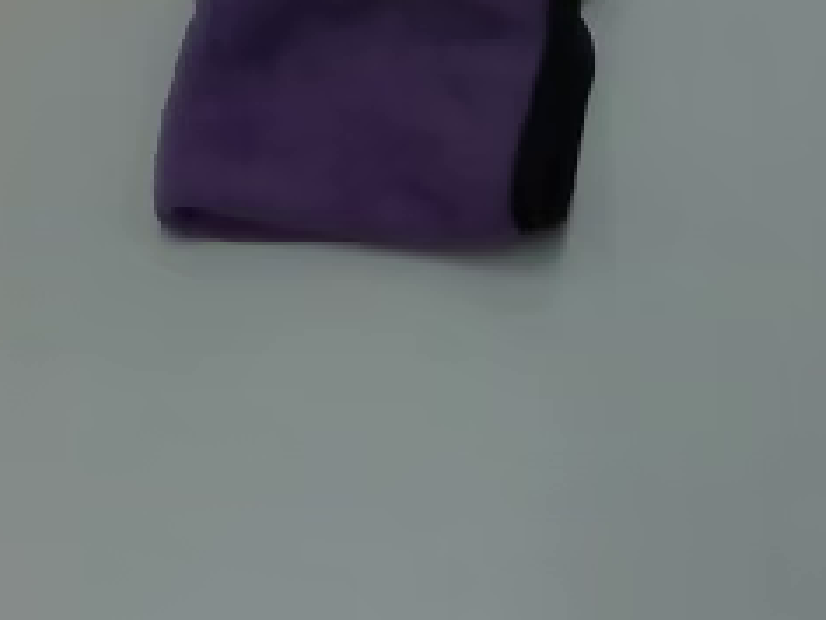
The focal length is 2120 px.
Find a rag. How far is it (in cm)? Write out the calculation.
Position in the image: (362, 113)
Edge pixels: (173, 78), (593, 78)
Size in the image = 593 - 173 = 420 px
True size ≈ 11.5 cm
Depth = focal length · true size / size in the image = 2120 · 11.5 / 420 = 58.0 cm
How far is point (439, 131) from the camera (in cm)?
56.8
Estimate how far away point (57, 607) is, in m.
0.514
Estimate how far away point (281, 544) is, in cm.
52.1
